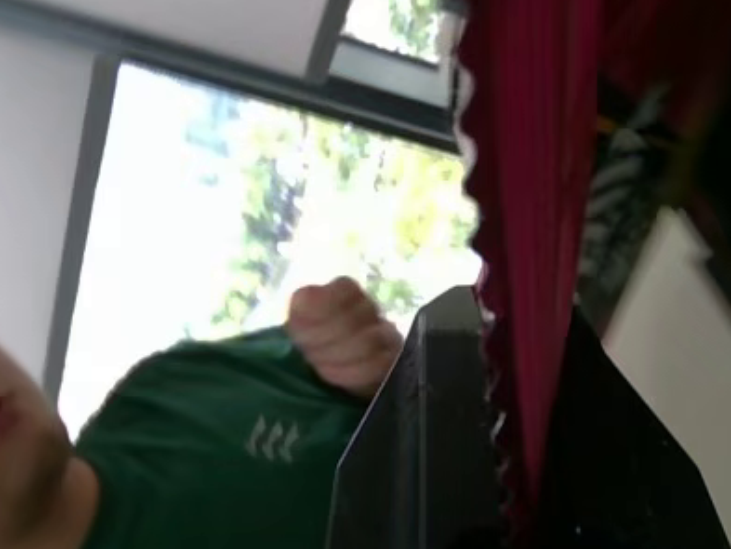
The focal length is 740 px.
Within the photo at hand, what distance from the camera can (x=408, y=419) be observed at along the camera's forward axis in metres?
0.068

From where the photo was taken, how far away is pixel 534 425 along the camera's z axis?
6.3cm

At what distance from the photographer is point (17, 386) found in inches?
23.64

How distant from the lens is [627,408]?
0.223ft

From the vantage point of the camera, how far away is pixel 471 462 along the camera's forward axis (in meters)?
0.062

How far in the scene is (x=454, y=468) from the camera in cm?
6.2

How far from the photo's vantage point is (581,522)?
0.189ft

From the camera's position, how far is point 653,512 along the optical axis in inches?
2.36
